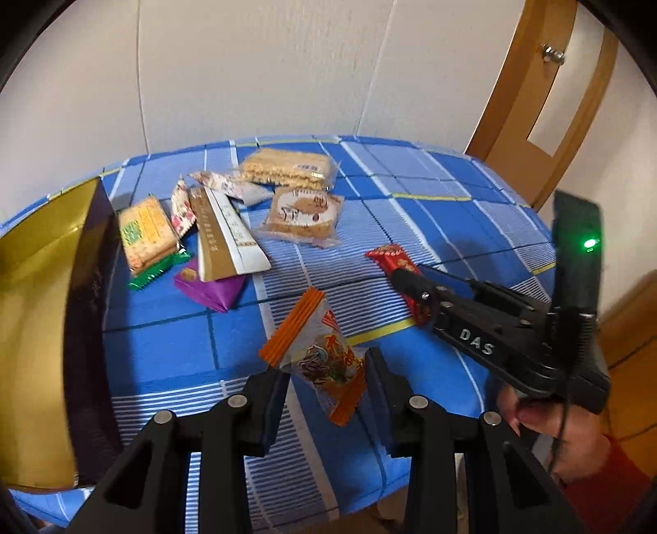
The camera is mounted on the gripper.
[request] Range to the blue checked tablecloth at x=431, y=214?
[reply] 28.8 centimetres
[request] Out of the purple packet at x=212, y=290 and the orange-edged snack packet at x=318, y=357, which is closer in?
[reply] the orange-edged snack packet
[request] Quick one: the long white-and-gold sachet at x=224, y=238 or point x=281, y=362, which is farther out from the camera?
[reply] the long white-and-gold sachet at x=224, y=238
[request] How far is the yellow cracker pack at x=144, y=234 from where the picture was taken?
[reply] 17.5 centimetres
